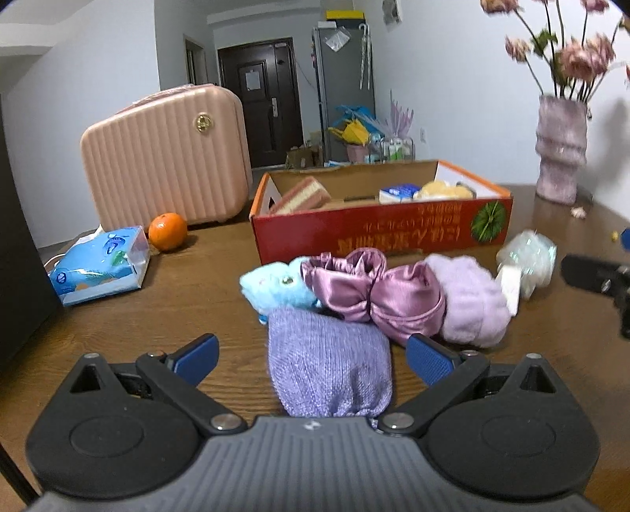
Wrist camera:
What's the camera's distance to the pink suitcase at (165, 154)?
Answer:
40.4 cm.
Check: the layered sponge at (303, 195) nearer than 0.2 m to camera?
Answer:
No.
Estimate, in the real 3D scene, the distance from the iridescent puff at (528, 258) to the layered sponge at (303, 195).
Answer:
25.3 cm.
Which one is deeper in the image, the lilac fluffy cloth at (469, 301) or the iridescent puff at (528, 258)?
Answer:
The iridescent puff.
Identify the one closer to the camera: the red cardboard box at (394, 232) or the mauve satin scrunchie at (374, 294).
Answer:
The mauve satin scrunchie.
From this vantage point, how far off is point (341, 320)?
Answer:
22.2 cm.
